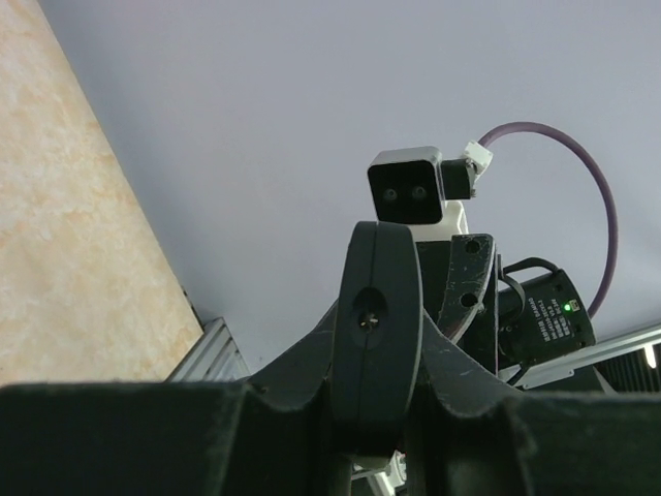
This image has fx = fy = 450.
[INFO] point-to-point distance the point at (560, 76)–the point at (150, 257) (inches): 28
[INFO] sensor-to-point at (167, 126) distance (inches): 31
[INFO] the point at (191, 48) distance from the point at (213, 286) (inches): 16
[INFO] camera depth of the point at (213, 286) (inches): 34
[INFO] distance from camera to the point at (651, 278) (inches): 30
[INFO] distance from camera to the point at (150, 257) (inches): 29
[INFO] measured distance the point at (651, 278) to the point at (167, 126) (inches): 36
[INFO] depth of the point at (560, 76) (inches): 27
